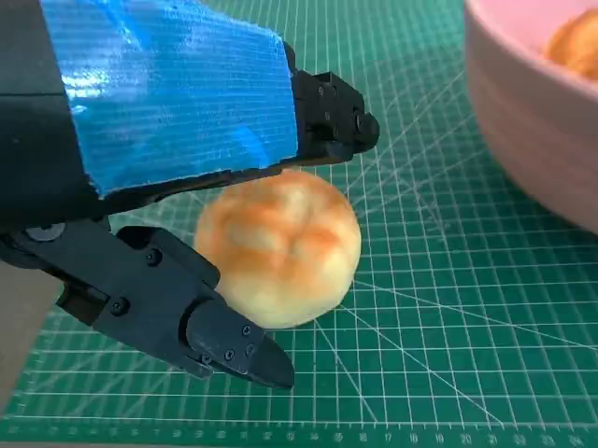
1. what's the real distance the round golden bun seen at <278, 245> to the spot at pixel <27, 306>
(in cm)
about 15.6 cm
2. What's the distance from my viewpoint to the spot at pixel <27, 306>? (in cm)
about 19.8 cm
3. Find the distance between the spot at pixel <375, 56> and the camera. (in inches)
about 11.7 in
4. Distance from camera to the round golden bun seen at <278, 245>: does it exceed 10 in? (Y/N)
N
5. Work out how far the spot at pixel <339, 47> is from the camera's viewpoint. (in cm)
about 31.1 cm
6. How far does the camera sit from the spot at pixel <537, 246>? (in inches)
about 7.1 in
